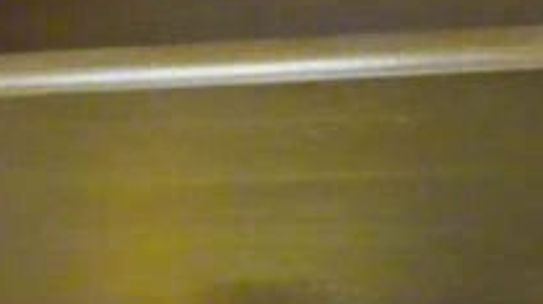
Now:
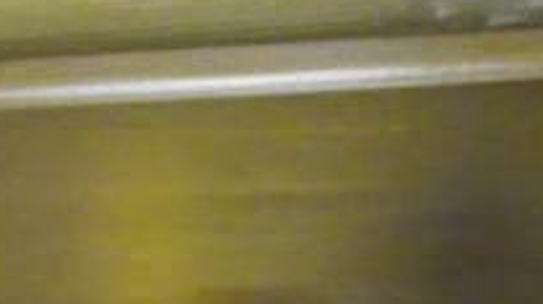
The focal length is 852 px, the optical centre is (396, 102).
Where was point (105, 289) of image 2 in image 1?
moved
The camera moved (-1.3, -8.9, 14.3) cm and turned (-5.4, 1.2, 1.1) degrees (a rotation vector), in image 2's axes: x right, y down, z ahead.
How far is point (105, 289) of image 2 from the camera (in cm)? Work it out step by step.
Match in image 1: it moved, so can't triangulate
Estimated depth ≈ 12.9 cm
